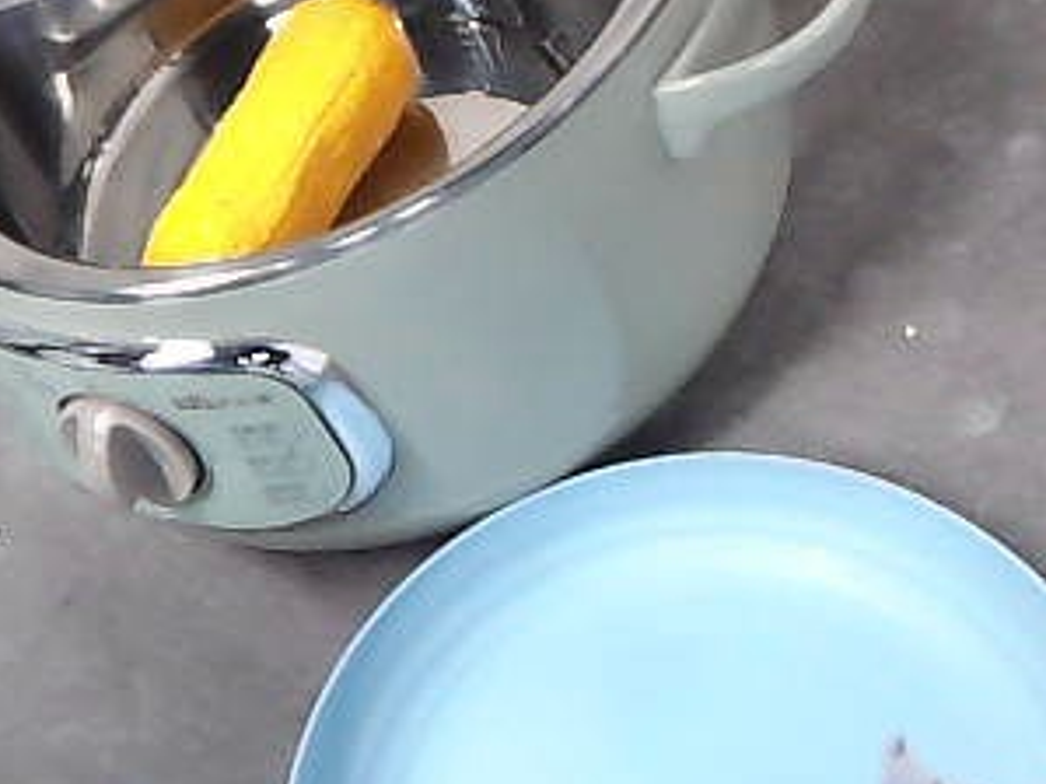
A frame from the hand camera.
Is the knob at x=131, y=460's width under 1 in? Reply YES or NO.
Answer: NO
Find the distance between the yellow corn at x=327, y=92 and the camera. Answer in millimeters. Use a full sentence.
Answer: Looking through the camera, the yellow corn at x=327, y=92 is about 445 mm away.
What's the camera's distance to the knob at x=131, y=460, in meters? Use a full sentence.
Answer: Relative to the camera, the knob at x=131, y=460 sits at a depth of 0.40 m.
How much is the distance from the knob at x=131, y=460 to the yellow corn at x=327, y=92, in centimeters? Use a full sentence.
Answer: The knob at x=131, y=460 and the yellow corn at x=327, y=92 are 13 cm apart.
